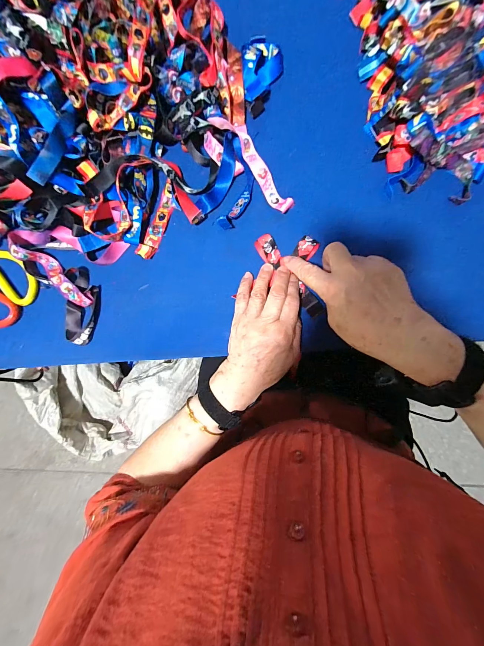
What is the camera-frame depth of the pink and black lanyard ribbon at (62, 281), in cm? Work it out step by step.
Opposite edges: (11, 235), (84, 345)
Real size across the view ~ 18.4 cm
Size in pixels = sqrt((84 - 11)**2 + (345 - 235)**2) = 132 px
Focal length ~ 280 px
Distance = focal length * real size / size in pixels = 280 * 18.4 / 132 = 39.0 cm
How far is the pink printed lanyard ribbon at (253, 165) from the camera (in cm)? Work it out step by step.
Opposite edges: (219, 116), (289, 210)
Real size across the view ~ 15.4 cm
Size in pixels = sqrt((289 - 219)**2 + (210 - 116)**2) = 117 px
Distance = focal length * real size / size in pixels = 280 * 15.4 / 117 = 36.9 cm
